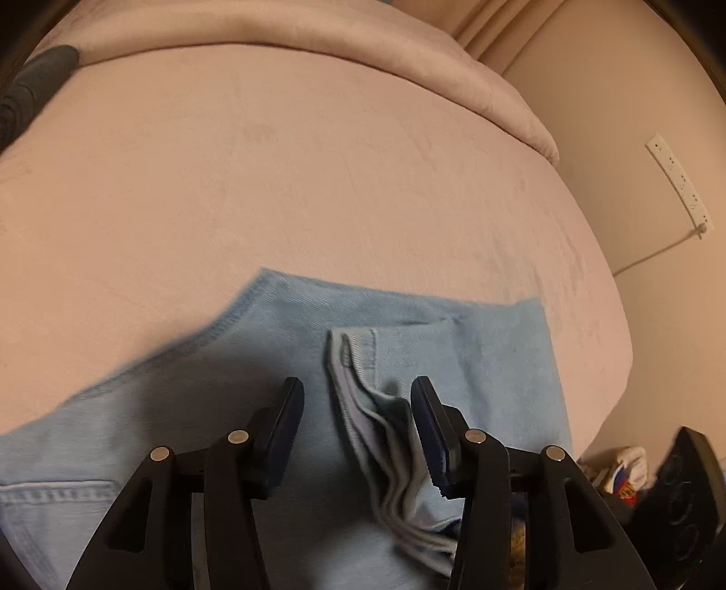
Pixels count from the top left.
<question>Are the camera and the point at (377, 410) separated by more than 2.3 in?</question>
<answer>yes</answer>
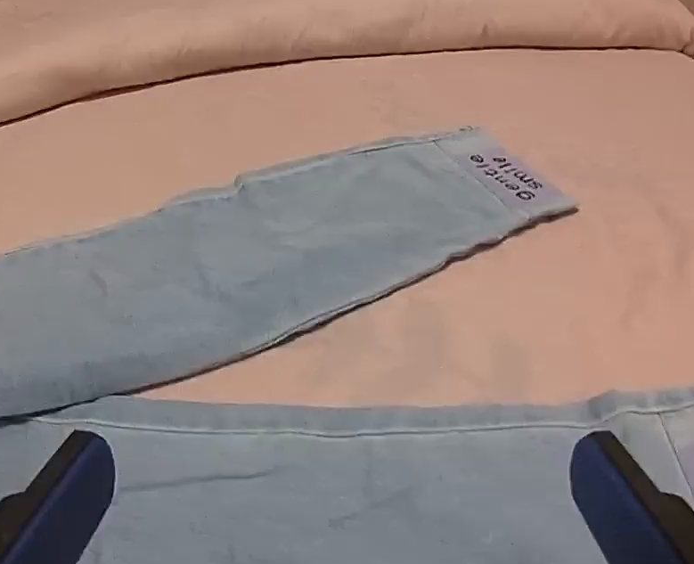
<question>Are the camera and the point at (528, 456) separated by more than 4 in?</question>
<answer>yes</answer>
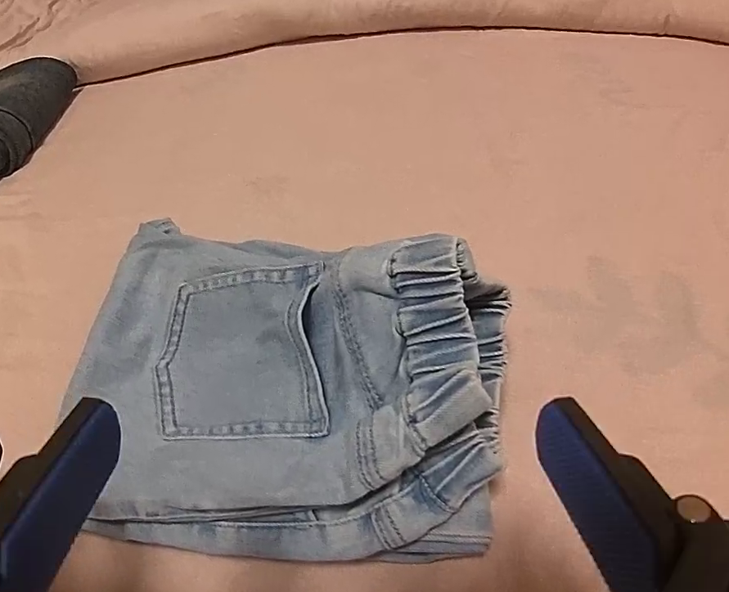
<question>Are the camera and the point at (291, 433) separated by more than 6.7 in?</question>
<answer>yes</answer>
